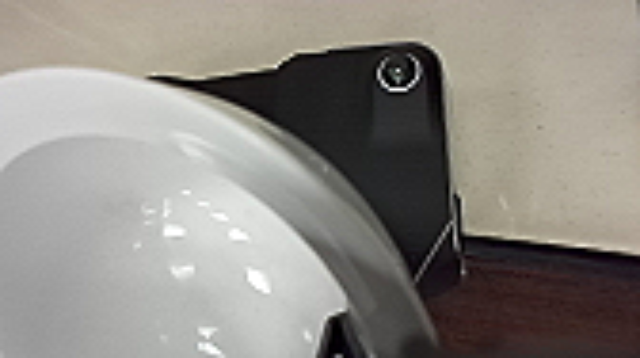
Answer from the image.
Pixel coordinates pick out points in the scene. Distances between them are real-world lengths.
**Compute the norm of the vector from the point at x=310, y=62 to the point at x=382, y=253.**
406 mm

**Which one is deeper in the image, the point at x=428, y=131 or the point at x=238, y=119?**
The point at x=428, y=131

**How much is the distance from the point at x=398, y=333 to the point at x=238, y=119?**
101 mm

**Depth-wise, the point at x=20, y=169 or the point at x=310, y=62: which comes first?**
The point at x=20, y=169

**Which has the larger depth value, the point at x=382, y=253 or the point at x=207, y=302?**
The point at x=207, y=302

